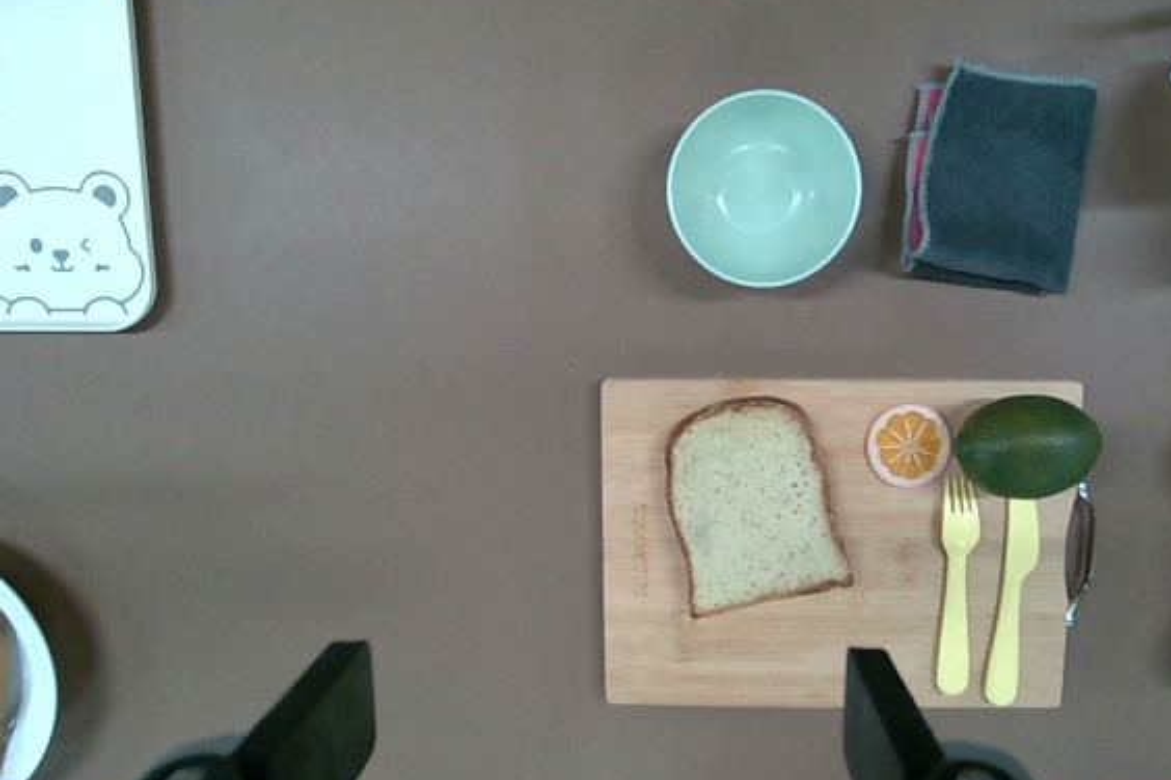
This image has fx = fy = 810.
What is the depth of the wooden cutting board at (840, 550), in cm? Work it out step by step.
Real size ≈ 23.9 cm
Edges: (839, 707), (843, 381)
Size in pixels = √((843 - 839)² + (707 - 381)²) = 326 px
Distance from the camera = focal length × real size / size in pixels = 810 × 23.9 / 326 = 59.4 cm
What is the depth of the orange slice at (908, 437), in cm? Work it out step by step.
Real size ≈ 5.6 cm
Edges: (908, 405), (908, 486)
Size in pixels = 486 - 405 = 81 px
Distance from the camera = focal length × real size / size in pixels = 810 × 5.6 / 81 = 56.0 cm
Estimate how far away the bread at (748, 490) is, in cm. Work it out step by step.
Real size ≈ 14.5 cm
Edges: (730, 402), (772, 598)
Size in pixels = √((772 - 730)² + (598 - 402)²) = 200 px
Distance from the camera = focal length × real size / size in pixels = 810 × 14.5 / 200 = 58.7 cm
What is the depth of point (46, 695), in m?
0.572
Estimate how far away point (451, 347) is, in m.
0.571
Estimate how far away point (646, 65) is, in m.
0.544
